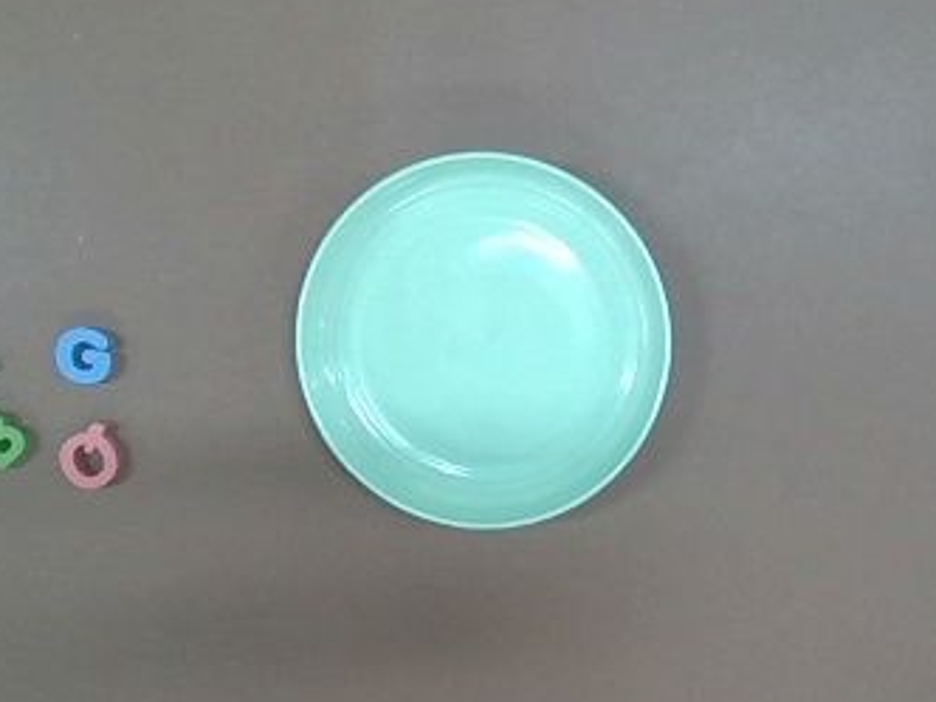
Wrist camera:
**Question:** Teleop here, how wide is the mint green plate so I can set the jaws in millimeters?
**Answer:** 197 millimeters

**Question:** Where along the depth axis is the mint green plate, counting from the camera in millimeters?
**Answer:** 596 millimeters

